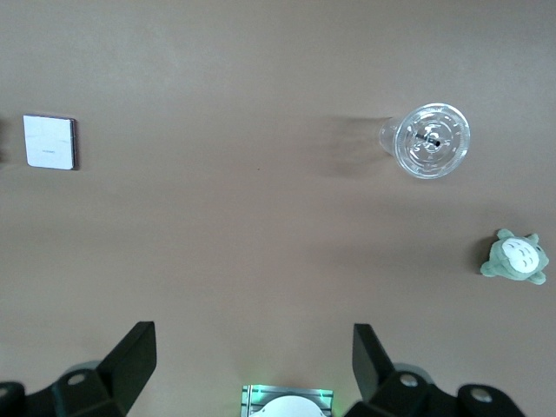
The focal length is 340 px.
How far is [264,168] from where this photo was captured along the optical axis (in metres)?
0.590

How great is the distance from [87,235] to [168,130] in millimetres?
255

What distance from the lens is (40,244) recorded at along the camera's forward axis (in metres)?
0.628

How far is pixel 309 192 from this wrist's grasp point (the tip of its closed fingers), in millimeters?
453

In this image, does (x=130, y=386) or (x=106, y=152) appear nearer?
(x=130, y=386)

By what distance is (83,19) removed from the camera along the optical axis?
525mm

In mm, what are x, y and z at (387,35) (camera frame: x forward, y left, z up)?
(533, -172, 279)

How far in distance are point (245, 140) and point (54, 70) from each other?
1.084 ft

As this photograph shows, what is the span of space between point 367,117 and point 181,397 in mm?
691

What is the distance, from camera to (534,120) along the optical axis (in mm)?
570

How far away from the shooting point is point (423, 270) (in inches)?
25.43

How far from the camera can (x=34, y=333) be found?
0.682 meters

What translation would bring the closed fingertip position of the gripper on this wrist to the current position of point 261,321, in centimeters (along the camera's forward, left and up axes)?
(51.1, 2.8, -16.4)

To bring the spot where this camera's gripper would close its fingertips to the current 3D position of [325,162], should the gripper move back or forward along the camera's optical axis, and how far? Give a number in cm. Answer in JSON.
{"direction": "forward", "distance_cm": 42.4}

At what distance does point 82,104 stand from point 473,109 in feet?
2.159

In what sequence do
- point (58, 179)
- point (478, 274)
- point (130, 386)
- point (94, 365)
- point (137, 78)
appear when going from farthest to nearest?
point (94, 365) > point (478, 274) > point (58, 179) > point (137, 78) > point (130, 386)

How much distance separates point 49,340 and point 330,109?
0.722 meters

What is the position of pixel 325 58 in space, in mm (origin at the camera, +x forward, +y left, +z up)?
(542, -73, 245)

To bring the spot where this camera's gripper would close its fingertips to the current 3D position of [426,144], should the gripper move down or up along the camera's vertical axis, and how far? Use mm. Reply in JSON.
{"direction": "up", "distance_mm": 146}

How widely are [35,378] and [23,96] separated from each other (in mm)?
579

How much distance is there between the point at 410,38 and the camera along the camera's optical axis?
0.535m

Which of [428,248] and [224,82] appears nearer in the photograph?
[224,82]

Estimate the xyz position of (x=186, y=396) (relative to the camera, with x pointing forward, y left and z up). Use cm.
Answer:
(72.7, 20.5, -40.7)

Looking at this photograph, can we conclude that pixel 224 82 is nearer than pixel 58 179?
Yes

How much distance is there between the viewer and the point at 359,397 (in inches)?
28.67

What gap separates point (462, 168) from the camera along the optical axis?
59.2 centimetres

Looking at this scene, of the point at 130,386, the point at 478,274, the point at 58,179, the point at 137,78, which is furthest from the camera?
the point at 478,274
